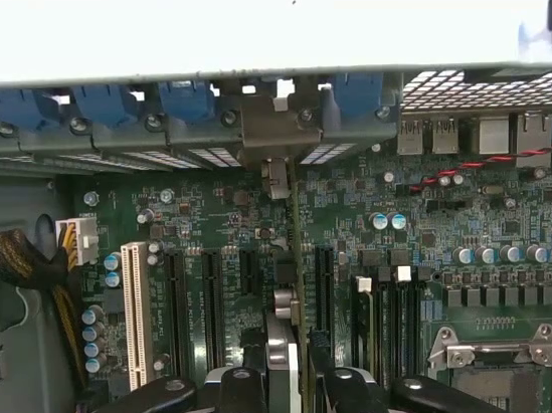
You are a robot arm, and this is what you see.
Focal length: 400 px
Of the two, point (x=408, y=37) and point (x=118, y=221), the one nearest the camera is point (x=408, y=37).
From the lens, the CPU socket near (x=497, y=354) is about 8.5 inches away.
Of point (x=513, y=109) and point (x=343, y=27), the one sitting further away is point (x=513, y=109).
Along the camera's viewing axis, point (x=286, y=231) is 8.5 inches out.
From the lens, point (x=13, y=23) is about 2.5 inches away.
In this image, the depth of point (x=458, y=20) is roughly 2.6 inches.
